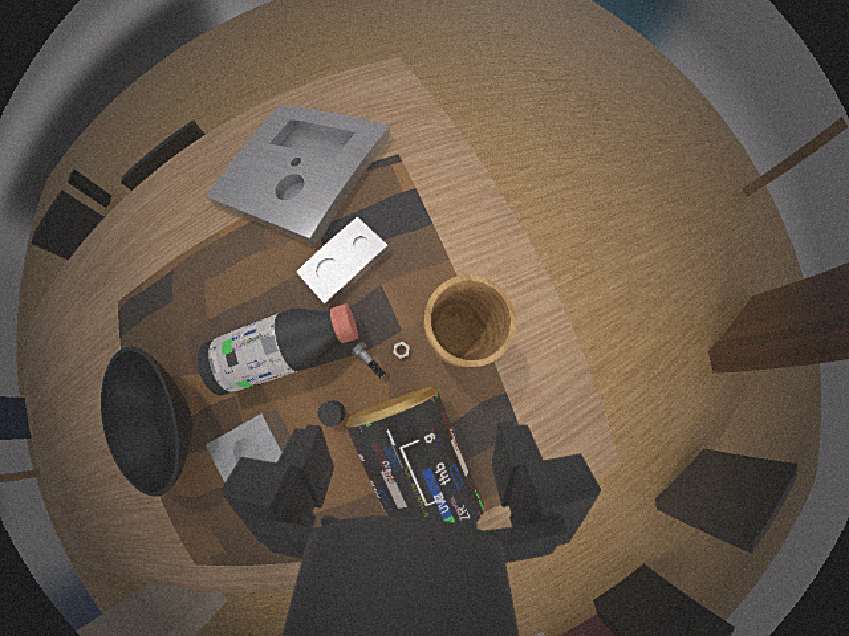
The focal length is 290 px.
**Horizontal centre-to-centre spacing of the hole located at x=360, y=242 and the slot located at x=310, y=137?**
about 15.7 centimetres

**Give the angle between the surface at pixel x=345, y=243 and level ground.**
about 1 degree

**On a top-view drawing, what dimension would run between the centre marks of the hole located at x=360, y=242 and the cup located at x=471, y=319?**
about 12.0 centimetres

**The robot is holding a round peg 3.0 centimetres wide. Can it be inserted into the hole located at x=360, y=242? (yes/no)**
no

